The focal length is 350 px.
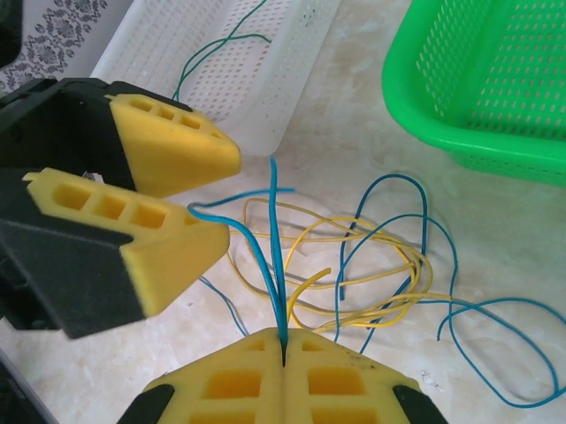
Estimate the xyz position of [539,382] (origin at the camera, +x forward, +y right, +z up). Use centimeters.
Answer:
(21.5, 16.0, -10.5)

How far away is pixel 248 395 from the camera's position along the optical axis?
0.071m

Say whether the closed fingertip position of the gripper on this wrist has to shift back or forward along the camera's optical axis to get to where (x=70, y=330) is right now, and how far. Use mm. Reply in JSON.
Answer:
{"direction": "forward", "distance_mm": 24}

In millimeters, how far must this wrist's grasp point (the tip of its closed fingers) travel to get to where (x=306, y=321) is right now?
210

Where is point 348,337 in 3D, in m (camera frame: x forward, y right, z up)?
(0.275, 0.052, -0.097)

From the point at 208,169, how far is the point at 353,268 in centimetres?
16.8

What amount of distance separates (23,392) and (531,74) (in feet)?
2.032

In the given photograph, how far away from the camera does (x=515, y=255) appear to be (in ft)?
0.809

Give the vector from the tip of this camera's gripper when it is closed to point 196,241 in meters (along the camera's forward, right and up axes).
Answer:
(0.021, -0.029, 0.027)

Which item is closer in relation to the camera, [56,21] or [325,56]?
[325,56]

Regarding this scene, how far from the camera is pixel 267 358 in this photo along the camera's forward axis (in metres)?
0.074

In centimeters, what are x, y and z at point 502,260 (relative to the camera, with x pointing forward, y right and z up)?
(24.9, 15.9, -3.2)

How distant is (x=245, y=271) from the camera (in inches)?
13.39

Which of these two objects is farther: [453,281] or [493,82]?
[493,82]

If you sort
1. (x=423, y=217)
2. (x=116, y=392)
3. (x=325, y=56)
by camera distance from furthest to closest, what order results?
(x=325, y=56), (x=116, y=392), (x=423, y=217)

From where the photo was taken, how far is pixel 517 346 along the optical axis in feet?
0.743

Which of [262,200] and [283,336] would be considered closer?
[283,336]

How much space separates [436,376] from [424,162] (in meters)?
0.172

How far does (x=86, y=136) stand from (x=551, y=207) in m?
0.301

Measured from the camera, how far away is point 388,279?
0.914 feet

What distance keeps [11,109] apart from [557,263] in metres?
0.318

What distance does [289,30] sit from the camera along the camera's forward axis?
288 millimetres

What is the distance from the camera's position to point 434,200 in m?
0.287

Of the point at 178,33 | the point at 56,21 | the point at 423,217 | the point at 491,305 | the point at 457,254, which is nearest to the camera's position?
the point at 491,305

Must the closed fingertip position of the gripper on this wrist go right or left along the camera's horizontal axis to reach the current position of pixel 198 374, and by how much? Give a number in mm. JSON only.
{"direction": "left", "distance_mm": 17}

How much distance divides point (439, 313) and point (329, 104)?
0.771 feet

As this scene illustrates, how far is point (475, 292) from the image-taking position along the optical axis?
24.9 centimetres
